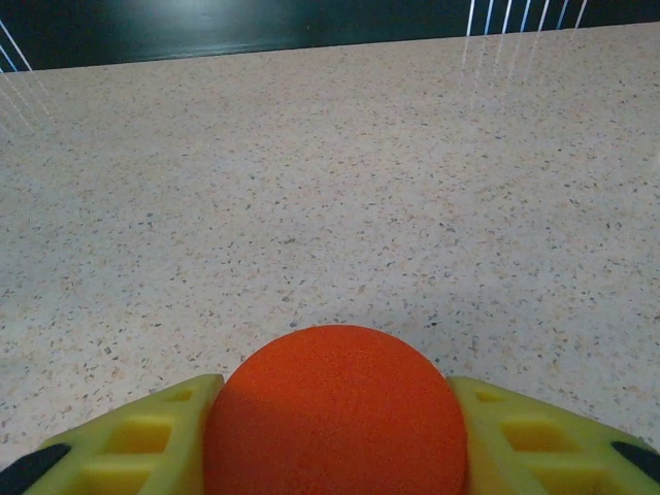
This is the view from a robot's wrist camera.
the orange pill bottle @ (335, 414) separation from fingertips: 2.1 centimeters
